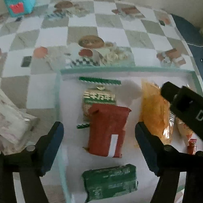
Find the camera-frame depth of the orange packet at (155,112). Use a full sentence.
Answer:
The orange packet at (155,112) sits 6.3 inches from the camera.
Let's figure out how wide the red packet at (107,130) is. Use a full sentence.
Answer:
Measured across, the red packet at (107,130) comes to 1.7 inches.
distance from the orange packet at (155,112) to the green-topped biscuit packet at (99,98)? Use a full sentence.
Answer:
A string stretched from the orange packet at (155,112) to the green-topped biscuit packet at (99,98) would measure 3.3 inches.
